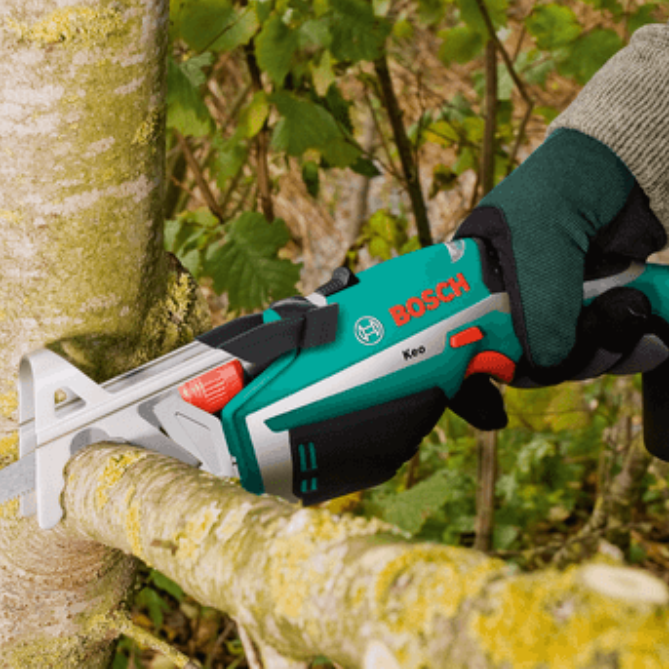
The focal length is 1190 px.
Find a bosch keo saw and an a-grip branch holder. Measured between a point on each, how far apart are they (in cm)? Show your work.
Bosch keo saw: at (363, 385), depth ≈ 64.8 cm
A-grip branch holder: at (112, 418), depth ≈ 54.2 cm
Gap across the image ≈ 12.1 cm
Depth gap = 64.8 − 54.2 = 10.6 cm
Distance = √(gap across the image² + depth gap²) = √(12.1² + 10.6²) = 16.1 cm
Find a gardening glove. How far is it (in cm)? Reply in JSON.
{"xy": [552, 266], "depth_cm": 69.6}
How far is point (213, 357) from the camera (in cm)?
58.2
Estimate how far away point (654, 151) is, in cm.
72.4
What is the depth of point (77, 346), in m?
0.546
